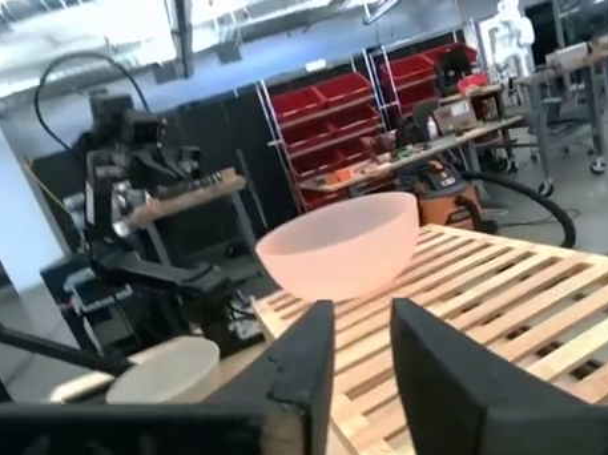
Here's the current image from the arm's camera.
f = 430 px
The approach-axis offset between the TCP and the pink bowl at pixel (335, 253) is 24 cm.
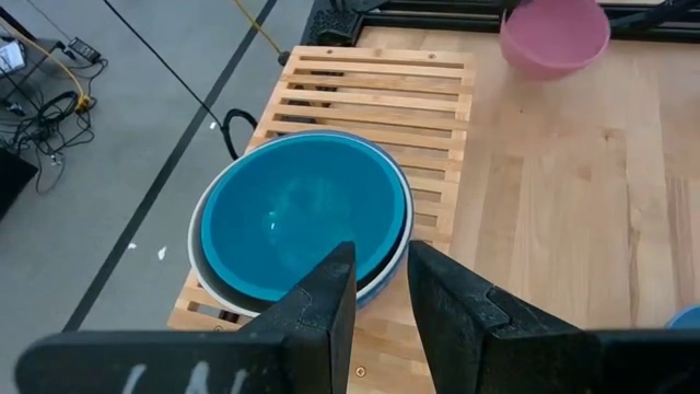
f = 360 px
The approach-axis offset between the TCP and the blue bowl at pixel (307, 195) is 20 cm.
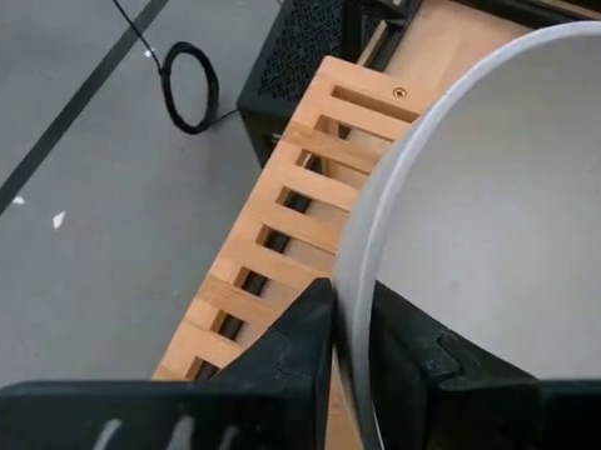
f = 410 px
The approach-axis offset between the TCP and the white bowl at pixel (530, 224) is 5 cm.
